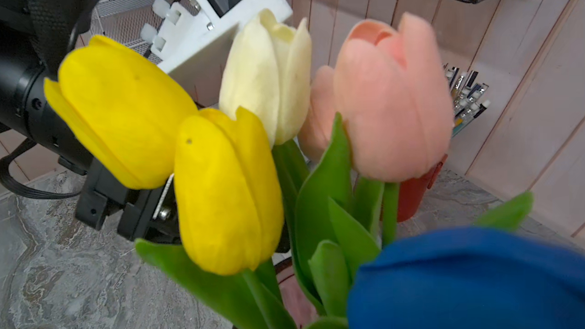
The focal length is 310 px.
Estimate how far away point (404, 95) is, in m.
0.08
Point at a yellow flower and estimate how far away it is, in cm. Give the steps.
Position in the image: (123, 107)
Endpoints: (86, 148), (162, 72)
Apparent span = √((162 − 86)² + (148 − 72)²) = 107 px
Physical span ≈ 3.2 cm
Depth = focal length × physical span ÷ apparent span = 310 × 3.2 ÷ 107 = 9.3 cm
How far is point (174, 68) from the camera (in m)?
0.16
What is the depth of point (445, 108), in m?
0.09
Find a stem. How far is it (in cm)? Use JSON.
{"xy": [390, 194], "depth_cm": 10.1}
